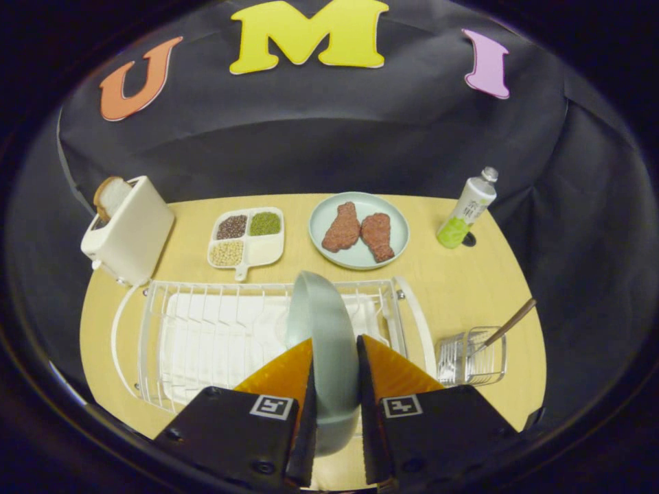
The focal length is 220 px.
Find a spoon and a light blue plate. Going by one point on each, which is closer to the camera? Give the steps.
Spoon: pixel (509, 324), depth ~ 22.2 cm
Light blue plate: pixel (320, 220), depth ~ 48.0 cm
Compare the depths: 22.2 < 48.0
Closer to the camera: spoon
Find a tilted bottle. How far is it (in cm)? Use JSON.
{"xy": [467, 208], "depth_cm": 35.9}
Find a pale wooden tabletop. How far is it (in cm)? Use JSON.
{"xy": [443, 288], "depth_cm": 40.3}
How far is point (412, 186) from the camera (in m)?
0.66
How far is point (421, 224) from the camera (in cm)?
51.9
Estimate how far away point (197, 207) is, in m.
0.50
